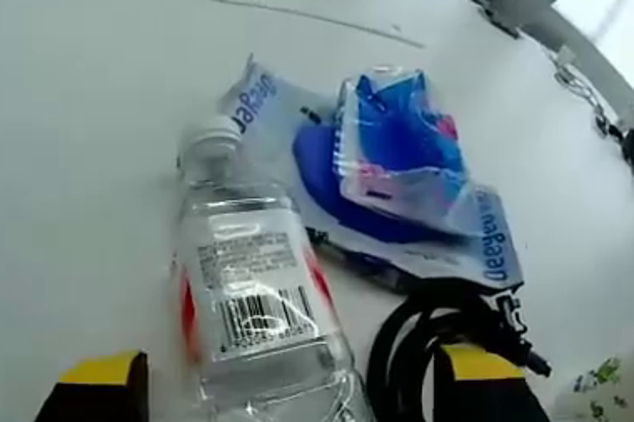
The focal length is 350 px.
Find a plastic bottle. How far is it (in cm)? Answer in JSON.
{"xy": [291, 421], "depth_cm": 13.4}
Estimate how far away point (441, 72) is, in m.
0.393
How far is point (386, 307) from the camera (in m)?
0.179
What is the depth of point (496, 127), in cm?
35.6
